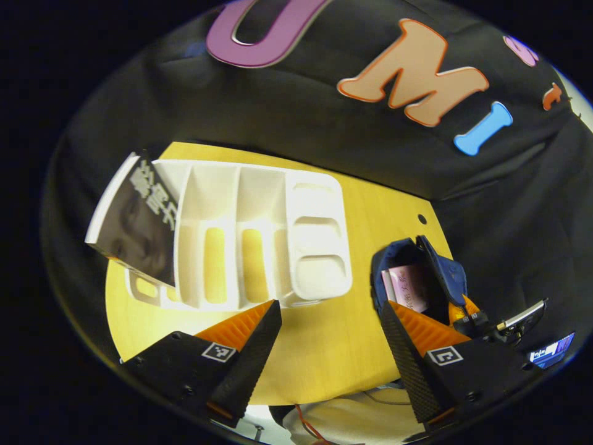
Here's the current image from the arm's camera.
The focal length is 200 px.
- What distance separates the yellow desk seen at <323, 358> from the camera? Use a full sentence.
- The z-distance from the camera to the yellow desk seen at <323, 358> is 35.0 cm.
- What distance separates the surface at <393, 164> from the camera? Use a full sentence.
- The z-distance from the camera to the surface at <393, 164> is 59.4 cm.
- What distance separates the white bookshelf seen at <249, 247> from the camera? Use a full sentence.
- The z-distance from the camera to the white bookshelf seen at <249, 247> is 46.8 cm.
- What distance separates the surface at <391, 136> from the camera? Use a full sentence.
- The z-distance from the camera to the surface at <391, 136> is 47.2 cm.
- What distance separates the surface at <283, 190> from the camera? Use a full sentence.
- The z-distance from the camera to the surface at <283, 190> is 36.6 cm.
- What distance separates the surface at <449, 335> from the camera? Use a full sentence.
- The z-distance from the camera to the surface at <449, 335> is 6.8 cm.
